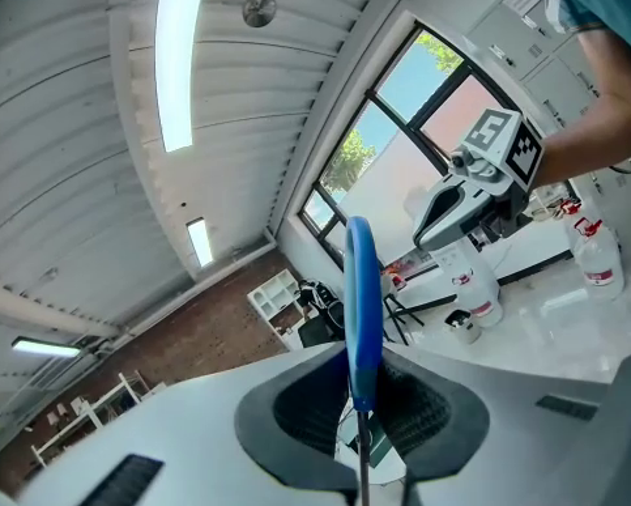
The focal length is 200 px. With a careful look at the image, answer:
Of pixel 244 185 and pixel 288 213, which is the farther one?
pixel 288 213

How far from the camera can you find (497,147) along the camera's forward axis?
0.446ft

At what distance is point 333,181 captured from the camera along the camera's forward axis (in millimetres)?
3293

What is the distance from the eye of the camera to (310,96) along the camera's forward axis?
2066 millimetres

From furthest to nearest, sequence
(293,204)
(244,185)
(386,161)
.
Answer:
1. (293,204)
2. (244,185)
3. (386,161)

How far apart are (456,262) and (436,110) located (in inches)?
66.69

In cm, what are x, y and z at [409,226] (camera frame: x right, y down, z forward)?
(136.1, -38.3, 263.9)

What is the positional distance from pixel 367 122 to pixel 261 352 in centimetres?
481.4

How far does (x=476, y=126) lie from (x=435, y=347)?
7.539 feet

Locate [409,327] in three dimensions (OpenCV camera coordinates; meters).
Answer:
(1.326, 1.103, 2.546)

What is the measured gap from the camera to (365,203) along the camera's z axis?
3.042 m

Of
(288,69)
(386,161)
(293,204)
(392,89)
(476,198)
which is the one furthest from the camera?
(293,204)

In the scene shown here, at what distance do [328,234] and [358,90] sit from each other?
2.748 meters

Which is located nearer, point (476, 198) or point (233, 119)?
point (476, 198)

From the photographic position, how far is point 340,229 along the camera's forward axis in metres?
3.813

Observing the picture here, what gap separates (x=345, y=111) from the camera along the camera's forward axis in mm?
2178

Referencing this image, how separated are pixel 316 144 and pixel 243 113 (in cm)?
117.9

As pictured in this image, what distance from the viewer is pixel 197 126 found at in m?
1.585

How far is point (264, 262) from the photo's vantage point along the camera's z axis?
5.076 m

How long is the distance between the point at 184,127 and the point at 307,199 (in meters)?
3.026

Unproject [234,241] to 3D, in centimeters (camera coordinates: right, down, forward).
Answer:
(-175.5, -24.5, 423.6)

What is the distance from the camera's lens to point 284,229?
182.19 inches

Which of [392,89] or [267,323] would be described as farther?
[267,323]
